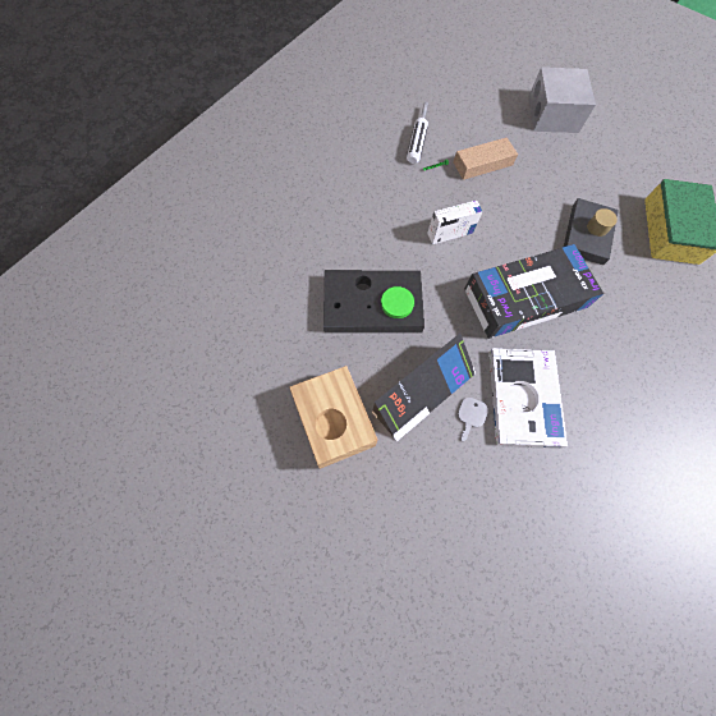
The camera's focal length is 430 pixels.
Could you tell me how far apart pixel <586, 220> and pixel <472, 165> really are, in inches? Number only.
5.8
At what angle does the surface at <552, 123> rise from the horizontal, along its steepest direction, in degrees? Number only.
90
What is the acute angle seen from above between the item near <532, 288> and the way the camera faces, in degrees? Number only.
67
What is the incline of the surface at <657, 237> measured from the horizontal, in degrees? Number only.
90
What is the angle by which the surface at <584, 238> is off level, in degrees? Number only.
1
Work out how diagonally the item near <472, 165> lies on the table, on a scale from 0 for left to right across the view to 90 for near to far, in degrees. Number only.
21
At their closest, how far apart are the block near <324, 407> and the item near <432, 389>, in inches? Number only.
0.4
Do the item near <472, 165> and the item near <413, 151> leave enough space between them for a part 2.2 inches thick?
nope
